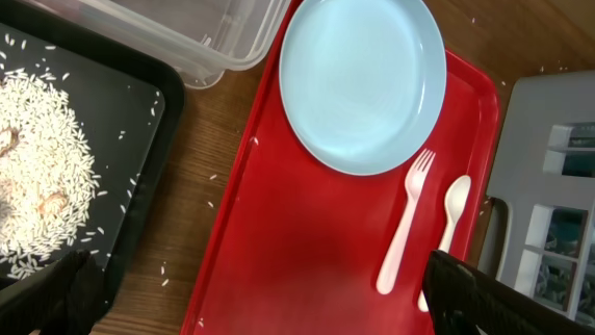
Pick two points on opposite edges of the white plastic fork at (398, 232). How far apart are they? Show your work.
Actual size ≈ 16.0 cm
Endpoints: (380, 292), (425, 149)
Apparent size = sqrt((425 - 380)^2 + (292 - 149)^2) = 150 px
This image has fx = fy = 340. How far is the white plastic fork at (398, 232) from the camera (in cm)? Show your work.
Depth = focal length * actual size / apparent size = 340 * 16.0 / 150 = 36.3 cm
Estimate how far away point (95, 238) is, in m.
0.251
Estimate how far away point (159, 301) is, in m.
0.271
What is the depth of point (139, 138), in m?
0.263
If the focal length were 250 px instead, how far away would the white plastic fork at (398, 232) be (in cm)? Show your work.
Depth = focal length * actual size / apparent size = 250 * 16.0 / 150 = 26.7 cm
